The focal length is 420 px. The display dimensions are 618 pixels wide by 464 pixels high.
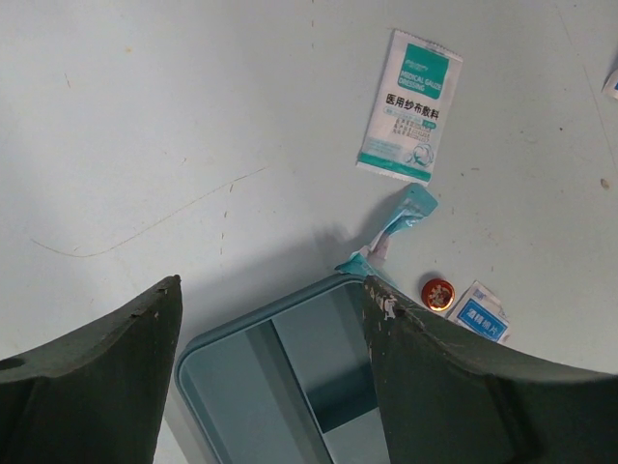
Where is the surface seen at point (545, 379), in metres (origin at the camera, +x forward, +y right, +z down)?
(0.058, 0.032, 0.020)

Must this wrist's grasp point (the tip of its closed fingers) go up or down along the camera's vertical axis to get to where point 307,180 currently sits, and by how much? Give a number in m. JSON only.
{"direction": "up", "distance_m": 0.057}

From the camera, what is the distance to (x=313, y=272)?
31.6 cm

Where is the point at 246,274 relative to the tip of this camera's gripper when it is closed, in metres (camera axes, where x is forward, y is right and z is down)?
(0.154, -0.032, 0.012)

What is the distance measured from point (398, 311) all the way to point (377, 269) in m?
0.212

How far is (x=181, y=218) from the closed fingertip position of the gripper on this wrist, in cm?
15.9

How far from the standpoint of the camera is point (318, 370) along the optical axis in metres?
0.326

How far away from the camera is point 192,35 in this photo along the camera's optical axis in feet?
0.889

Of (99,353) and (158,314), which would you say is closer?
(99,353)

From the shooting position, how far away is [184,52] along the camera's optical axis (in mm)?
271

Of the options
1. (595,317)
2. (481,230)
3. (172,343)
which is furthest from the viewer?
(595,317)

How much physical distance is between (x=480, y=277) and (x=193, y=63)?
0.911ft

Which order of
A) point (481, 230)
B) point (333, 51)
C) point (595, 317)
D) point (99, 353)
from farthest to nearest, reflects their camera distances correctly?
point (595, 317)
point (481, 230)
point (333, 51)
point (99, 353)

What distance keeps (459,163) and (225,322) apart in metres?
0.218

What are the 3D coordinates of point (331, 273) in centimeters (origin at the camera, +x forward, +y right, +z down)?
(32.0, 1.7, 3.1)

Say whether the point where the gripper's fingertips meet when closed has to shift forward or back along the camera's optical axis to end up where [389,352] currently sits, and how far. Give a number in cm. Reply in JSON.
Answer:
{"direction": "back", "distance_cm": 3.4}

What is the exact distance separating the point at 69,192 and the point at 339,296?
0.205 meters

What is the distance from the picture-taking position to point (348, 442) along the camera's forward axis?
341 mm

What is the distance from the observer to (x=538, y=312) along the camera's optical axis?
0.374 metres

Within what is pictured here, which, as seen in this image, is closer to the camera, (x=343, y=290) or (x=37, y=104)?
(x=37, y=104)

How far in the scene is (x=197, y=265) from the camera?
29.3cm

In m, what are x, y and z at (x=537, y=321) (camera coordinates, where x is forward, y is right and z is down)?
(0.375, 0.196, 0.077)

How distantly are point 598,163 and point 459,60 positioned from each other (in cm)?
15.5

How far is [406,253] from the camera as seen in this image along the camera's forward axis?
1.094 ft

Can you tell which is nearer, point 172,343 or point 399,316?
point 399,316

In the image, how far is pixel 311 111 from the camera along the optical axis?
29.9 cm

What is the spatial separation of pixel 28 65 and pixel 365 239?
258mm
